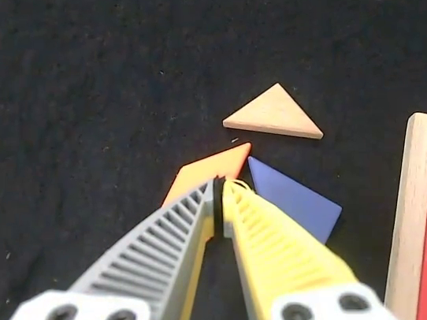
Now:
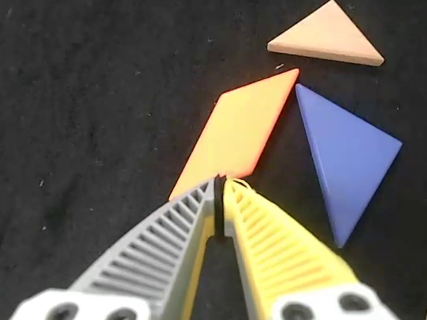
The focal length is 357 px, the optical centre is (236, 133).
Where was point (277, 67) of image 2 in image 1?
[232, 141]
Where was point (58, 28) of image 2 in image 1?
[34, 109]
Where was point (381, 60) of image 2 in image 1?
[321, 134]
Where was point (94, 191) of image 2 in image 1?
[59, 262]
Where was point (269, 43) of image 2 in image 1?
[225, 120]
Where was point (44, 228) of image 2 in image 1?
[8, 301]
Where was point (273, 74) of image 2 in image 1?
[228, 148]
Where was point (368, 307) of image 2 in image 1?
on the gripper
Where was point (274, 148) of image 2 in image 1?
hidden
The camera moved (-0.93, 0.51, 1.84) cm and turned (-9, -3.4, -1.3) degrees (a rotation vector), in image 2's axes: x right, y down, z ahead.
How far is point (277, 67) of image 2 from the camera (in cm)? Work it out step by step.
Same point in image 1: (232, 141)
Lens distortion: small
With the camera's turn undone = (232, 141) rotated by (9, 3.4, 1.3) degrees = (254, 85)
Shift in x = 254 - 277 = -23 px
Pixels from centre = 254 - 236 = 18 px
Depth = (focal length × move right - pixels from centre × move ahead) / shift = (357 × (-0.93) - 18 × 1.84) / (-23) = (-332.01 - 33.12) / (-23) = -365.13 / (-23) = 15.9 cm
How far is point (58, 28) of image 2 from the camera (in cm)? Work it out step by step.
Same point in image 1: (34, 109)
Lens distortion: small
With the camera's turn undone = (34, 109) rotated by (9, 3.4, 1.3) degrees = (58, 49)
Shift in y = 49 - 28 = 21 px
Pixels from centre = 49 - 133 = -84 px
Depth = (focal length × move down - pixels from centre × move ahead) / shift = (357 × 0.51 - (-84) × 1.84) / 21 = (182.07 - (-154.56)) / 21 = 336.63 / 21 = 16.0 cm
